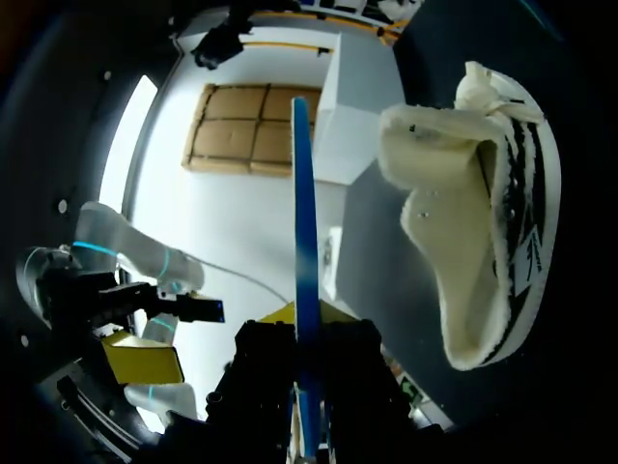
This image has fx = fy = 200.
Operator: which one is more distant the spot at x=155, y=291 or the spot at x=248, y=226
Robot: spot at x=248, y=226
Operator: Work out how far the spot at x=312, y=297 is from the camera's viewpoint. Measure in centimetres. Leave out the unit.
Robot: 7.7
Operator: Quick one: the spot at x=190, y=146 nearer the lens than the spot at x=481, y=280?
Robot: No.
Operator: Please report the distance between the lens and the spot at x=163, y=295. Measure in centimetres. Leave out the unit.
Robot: 15.2
